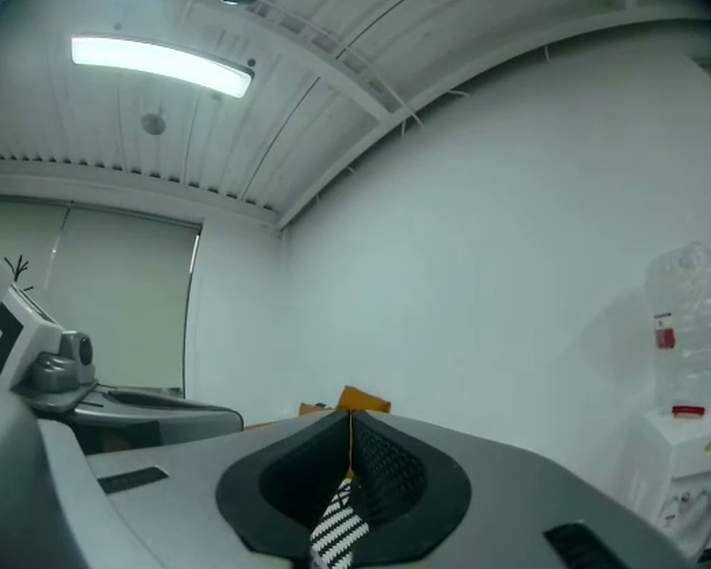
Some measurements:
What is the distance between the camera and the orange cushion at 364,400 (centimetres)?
112 cm

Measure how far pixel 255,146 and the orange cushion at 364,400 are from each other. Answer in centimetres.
227 cm

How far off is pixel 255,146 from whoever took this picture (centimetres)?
164 cm

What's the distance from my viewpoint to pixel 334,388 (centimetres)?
144 cm

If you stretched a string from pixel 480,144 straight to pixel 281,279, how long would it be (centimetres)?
236 cm

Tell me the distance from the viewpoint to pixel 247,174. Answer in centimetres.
196 cm

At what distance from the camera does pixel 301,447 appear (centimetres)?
6 cm

